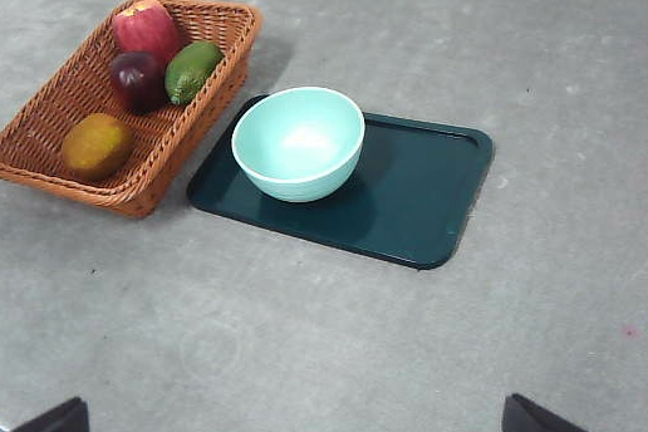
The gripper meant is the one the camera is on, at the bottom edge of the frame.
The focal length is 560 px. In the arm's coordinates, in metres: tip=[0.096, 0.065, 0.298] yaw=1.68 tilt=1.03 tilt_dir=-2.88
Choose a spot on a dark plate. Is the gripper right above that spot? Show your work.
Dark plate: pixel (416, 195)
Where the gripper would land: below the picture
Error right in the picture: about 0.047 m
Error up in the picture: about 0.320 m
Picture right, in the arm's axes = (cos(yaw), sin(yaw)) = (cos(1.68), sin(1.68)) = (-0.109, 0.994)
Picture up, in the arm's axes = (-sin(yaw), cos(yaw)) = (-0.994, -0.109)
Move = error right * picture right + error up * picture up = 0.047 * (-0.109, 0.994) + 0.320 * (-0.994, -0.109) = (-0.323, 0.012) m
New position = tip + move = (0.096, 0.065) + (-0.323, 0.012) = (-0.227, 0.077) m
Length of the move = sqrt((-0.323)^2 + 0.012^2) = 0.323 m
Lined up (within 0.02 m)? 0.323 >= 0.02, so no
